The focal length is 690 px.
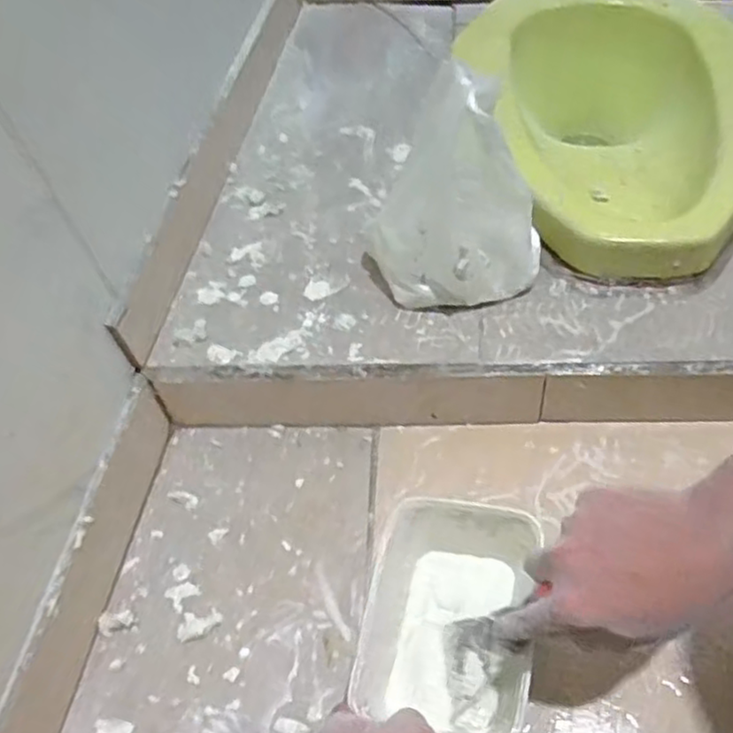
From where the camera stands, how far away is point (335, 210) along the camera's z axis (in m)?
0.744

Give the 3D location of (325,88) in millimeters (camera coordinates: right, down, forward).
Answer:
(-42, -320, 884)

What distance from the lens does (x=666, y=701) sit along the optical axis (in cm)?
47.2

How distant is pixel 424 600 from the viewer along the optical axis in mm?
543

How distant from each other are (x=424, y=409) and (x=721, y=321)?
0.915 feet

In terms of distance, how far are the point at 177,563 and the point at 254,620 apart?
0.087 metres

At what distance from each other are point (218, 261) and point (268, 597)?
0.324 meters

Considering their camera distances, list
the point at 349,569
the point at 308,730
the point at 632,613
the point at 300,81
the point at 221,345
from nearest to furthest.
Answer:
the point at 632,613 → the point at 308,730 → the point at 349,569 → the point at 221,345 → the point at 300,81

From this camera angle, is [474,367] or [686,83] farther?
[686,83]

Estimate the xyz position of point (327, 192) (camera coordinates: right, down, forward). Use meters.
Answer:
(-0.037, -0.175, 0.763)

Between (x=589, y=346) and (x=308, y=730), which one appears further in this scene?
(x=589, y=346)

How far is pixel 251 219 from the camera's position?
74.7 cm

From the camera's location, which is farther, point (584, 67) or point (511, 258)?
point (584, 67)

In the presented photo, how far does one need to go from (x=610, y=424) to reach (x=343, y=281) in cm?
28.4

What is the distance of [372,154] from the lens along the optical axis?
2.614 ft

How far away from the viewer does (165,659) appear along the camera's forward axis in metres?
0.541

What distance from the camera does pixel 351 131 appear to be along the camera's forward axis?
0.825 meters

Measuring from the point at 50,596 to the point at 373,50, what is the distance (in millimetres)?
731

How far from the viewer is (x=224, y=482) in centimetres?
63.8

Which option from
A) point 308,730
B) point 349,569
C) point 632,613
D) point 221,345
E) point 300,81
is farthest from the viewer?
point 300,81

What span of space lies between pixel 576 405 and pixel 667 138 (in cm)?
55.0

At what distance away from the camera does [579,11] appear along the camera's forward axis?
0.880m

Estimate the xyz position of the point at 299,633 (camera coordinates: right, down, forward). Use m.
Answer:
(-0.054, 0.213, 0.540)
